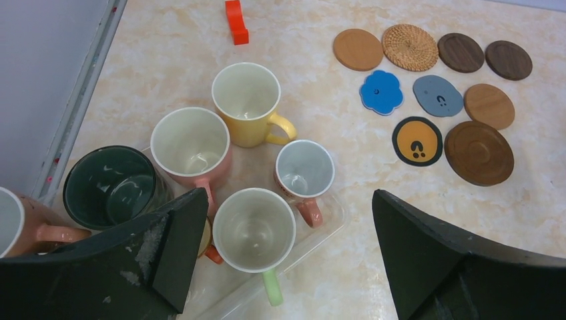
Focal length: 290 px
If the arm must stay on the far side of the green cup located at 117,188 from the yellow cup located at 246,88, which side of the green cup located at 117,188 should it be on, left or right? Left.
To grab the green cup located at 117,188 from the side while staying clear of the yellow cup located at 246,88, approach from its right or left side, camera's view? Left.
